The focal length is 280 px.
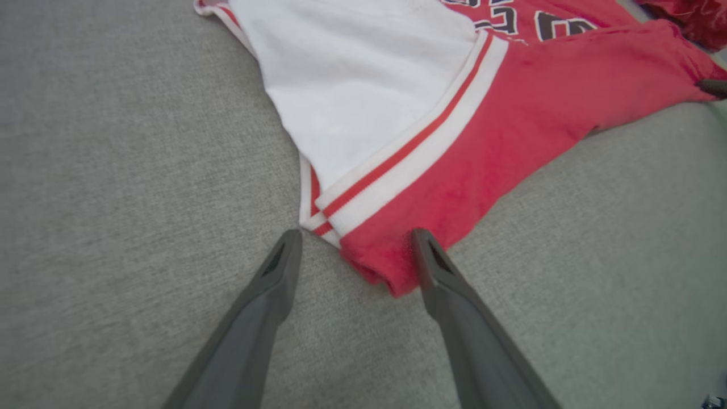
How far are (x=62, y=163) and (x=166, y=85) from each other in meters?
0.051

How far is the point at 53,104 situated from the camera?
10.6 centimetres

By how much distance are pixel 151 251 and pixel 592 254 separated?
0.197m

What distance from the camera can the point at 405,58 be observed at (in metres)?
0.146

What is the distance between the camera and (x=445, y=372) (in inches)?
4.00

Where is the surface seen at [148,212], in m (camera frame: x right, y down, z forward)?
(-0.075, -0.002, 0.097)

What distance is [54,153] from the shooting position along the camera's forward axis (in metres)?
0.098

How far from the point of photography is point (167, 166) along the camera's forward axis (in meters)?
0.105

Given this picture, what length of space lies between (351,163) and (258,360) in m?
0.079

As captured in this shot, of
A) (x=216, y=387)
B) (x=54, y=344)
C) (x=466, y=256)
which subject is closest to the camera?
(x=216, y=387)

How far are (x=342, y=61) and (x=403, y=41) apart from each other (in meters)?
0.038

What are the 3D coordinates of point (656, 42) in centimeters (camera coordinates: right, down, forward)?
(24.7, -14.7, 21.1)

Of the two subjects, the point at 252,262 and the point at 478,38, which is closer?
the point at 252,262

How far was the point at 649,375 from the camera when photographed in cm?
13.1

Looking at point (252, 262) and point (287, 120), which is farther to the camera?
point (287, 120)

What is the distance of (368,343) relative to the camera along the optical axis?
9.8cm

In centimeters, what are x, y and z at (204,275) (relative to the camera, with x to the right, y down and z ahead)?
(-5.3, 2.0, 9.3)

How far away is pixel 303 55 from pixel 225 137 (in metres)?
0.055

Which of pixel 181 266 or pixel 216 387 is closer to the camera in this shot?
pixel 216 387

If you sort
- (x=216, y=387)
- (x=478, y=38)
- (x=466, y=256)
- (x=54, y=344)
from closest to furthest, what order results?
(x=216, y=387), (x=54, y=344), (x=466, y=256), (x=478, y=38)

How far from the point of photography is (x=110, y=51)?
12.2 cm

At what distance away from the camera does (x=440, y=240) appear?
4.62 inches

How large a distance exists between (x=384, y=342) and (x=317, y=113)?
101mm
